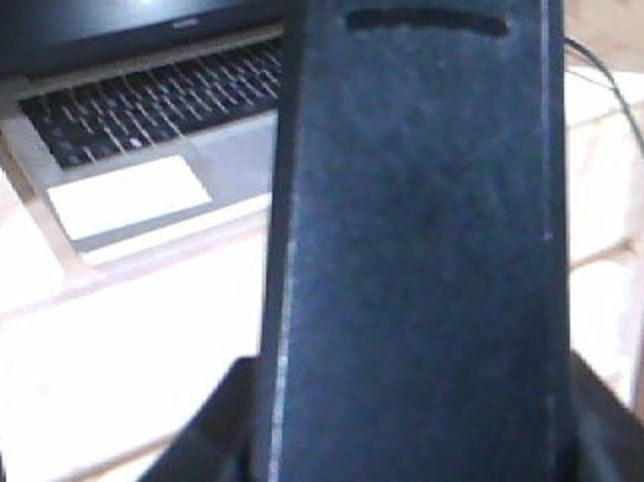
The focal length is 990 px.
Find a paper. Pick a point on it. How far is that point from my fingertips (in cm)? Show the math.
Where the fingertips would meet: at (406, 418), depth ≈ 12.0 cm
Paper: at (99, 205), depth ≈ 59.5 cm
Ahead = object depth - fingertip depth = 59.5 - 12.0 = 47.5 cm
Right of the fingertips ≈ -18.3 cm
Down from the fingertips ≈ -1.0 cm
Distance = √(ahead² + right² + down²) = √(47.5² + (-18.3)² + (-1.0)²) = 50.9 cm
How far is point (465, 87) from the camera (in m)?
0.104
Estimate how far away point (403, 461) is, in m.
0.094
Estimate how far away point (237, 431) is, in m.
0.099
